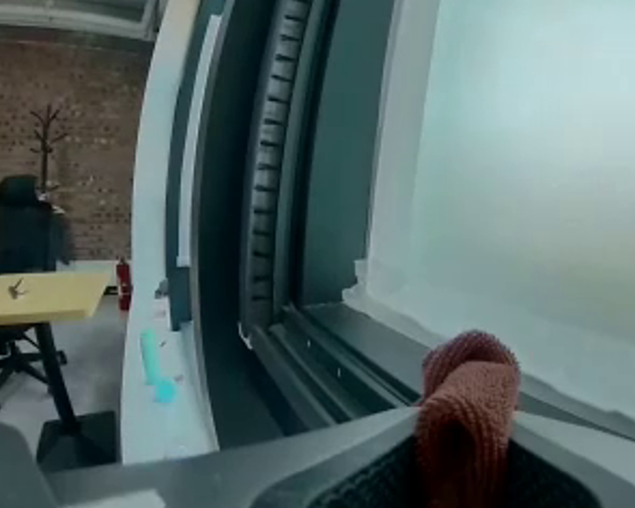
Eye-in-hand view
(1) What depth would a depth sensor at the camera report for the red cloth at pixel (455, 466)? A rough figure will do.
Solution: 0.07 metres.
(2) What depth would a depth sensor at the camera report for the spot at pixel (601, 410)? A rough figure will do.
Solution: 0.09 metres.
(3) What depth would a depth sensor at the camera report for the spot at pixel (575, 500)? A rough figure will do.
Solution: 0.04 metres.
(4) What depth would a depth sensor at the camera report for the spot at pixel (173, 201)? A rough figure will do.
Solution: 1.91 metres.
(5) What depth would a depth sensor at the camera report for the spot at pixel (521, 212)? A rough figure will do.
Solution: 0.13 metres.
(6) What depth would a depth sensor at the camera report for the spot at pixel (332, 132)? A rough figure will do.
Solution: 0.23 metres.
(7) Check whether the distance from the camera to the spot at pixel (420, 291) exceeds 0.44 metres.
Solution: Nope.
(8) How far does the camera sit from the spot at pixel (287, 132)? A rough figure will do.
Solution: 0.22 metres.
